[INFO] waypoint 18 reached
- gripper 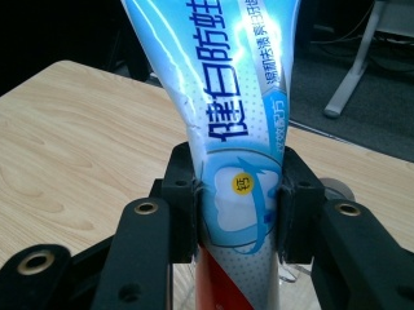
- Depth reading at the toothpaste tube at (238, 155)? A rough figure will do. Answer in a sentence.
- From where the picture was taken, the toothpaste tube at (238, 155) is about 8 cm away.
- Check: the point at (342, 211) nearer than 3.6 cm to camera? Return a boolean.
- False
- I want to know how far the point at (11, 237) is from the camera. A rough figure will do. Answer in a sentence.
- The camera depth at the point at (11, 237) is 30 cm.
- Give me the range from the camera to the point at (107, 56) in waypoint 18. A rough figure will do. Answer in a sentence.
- The range from the camera to the point at (107, 56) in waypoint 18 is 131 cm.
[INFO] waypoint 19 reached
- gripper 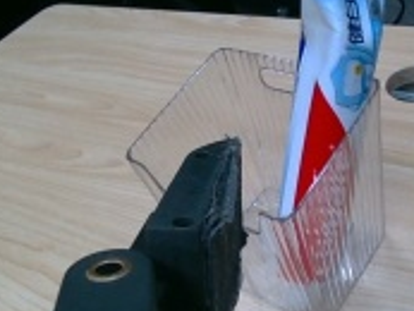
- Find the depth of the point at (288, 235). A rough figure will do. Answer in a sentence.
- The point at (288, 235) sits 22 cm from the camera.
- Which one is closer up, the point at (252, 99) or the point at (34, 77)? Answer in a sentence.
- Looking at the point at (252, 99) and the point at (34, 77), what sits nearer the lens is the point at (252, 99).
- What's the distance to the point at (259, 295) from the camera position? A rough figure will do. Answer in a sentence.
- The camera sees the point at (259, 295) at a depth of 31 cm.
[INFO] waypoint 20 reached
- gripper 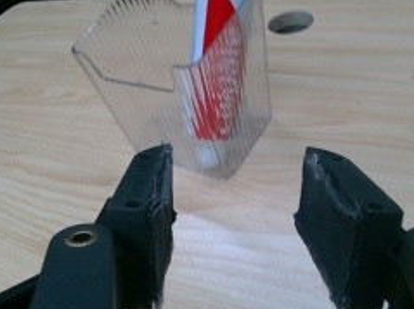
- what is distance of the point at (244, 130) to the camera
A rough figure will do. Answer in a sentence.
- The camera is separated from the point at (244, 130) by 28 cm.
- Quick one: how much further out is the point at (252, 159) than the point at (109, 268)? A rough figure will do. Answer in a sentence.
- Relative to the point at (109, 268), the point at (252, 159) is further back by 23 cm.
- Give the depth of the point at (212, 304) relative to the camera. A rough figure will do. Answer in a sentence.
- The point at (212, 304) lies at roughly 22 cm from the camera.
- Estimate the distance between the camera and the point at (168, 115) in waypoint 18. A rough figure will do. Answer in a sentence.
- From where the picture was taken, the point at (168, 115) in waypoint 18 is about 41 cm away.
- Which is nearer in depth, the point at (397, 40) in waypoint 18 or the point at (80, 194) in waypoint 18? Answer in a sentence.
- Comparing the point at (397, 40) in waypoint 18 with the point at (80, 194) in waypoint 18, the nearer to the camera is the point at (80, 194) in waypoint 18.
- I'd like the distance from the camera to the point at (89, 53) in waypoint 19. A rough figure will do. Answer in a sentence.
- By my estimate, the point at (89, 53) in waypoint 19 is 63 cm from the camera.
